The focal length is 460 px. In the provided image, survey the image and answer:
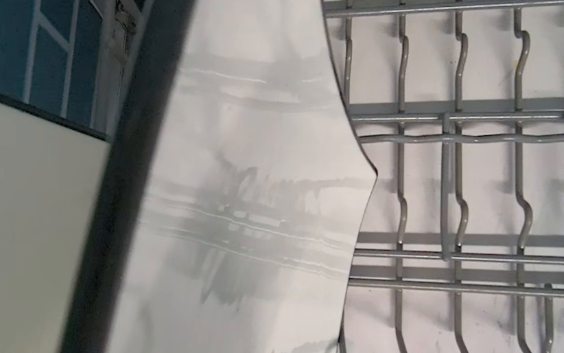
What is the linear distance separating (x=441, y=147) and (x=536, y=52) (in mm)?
70

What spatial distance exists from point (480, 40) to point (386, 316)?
151mm

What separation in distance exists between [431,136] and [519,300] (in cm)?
8.9

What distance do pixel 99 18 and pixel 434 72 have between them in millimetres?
215

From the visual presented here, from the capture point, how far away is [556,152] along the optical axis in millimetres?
261

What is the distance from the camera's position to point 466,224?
25.3cm

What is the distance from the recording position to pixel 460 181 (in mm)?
259

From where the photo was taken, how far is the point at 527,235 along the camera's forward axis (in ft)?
0.83

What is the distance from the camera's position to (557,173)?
0.851 ft

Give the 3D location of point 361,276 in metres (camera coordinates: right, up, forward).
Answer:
(0.040, -0.052, 0.253)

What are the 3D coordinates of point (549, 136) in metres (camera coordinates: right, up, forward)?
(0.133, 0.017, 0.258)

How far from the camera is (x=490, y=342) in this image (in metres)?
0.24

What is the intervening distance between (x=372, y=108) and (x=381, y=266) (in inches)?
3.26

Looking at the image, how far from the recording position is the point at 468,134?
0.26 m

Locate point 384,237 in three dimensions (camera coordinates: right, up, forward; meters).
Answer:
(0.053, -0.032, 0.257)

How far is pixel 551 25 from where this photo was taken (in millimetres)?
276

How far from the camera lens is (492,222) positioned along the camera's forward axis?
0.26 m
